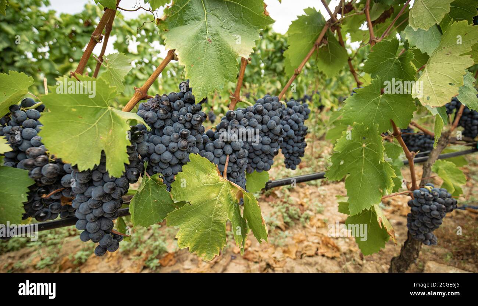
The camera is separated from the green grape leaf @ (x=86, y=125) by 0.34 metres.
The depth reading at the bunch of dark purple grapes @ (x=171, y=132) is 0.38 metres.
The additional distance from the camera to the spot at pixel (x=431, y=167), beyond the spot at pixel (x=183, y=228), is 0.42 metres.
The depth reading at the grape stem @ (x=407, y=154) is 0.59 metres.
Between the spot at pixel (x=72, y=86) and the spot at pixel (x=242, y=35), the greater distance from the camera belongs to the spot at pixel (x=242, y=35).
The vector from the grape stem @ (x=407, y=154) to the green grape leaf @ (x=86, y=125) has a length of 0.57 metres.
